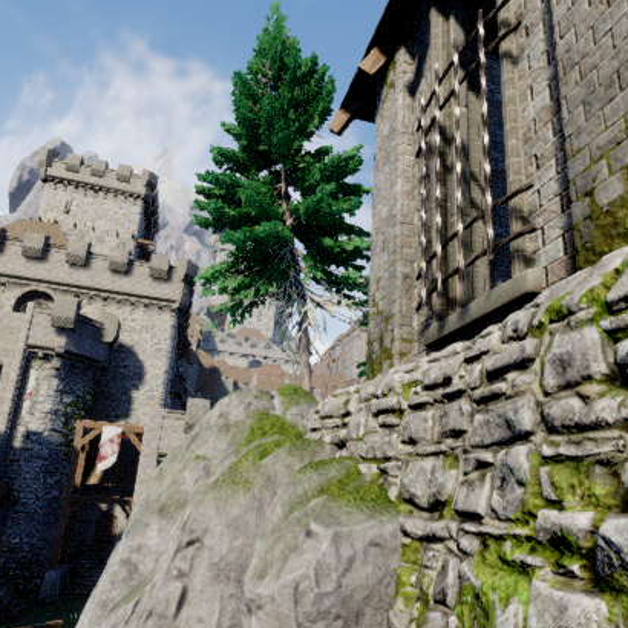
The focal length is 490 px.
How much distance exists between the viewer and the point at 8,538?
1037 inches

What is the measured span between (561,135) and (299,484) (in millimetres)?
4019

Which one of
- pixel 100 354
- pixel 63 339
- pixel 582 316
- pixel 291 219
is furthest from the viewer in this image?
pixel 100 354

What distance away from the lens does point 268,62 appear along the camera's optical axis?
48.8 feet

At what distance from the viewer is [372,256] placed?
7.71m

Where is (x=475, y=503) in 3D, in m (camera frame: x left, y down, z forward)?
(-1.14, 1.35, 3.43)

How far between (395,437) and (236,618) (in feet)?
7.55

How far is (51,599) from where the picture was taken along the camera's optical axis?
80.5ft

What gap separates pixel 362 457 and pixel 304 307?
25.9 feet

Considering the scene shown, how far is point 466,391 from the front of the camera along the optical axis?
4144 millimetres

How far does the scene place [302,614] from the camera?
147 inches

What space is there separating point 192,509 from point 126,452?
31371mm

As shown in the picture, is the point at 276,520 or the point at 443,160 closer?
the point at 276,520

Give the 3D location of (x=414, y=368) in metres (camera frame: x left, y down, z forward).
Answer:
(-1.12, 0.63, 5.56)

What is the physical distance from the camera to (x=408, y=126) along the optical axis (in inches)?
297

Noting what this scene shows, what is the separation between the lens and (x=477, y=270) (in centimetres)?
600

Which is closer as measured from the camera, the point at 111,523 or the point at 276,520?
the point at 276,520

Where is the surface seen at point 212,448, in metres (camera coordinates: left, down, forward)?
(2.13, 2.81, 9.90)

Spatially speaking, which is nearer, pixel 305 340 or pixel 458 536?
pixel 458 536

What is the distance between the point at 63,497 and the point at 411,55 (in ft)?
92.8

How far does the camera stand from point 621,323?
2.64 meters

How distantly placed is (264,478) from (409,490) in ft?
6.04

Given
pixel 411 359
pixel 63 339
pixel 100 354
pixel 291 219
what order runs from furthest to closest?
pixel 100 354
pixel 63 339
pixel 291 219
pixel 411 359
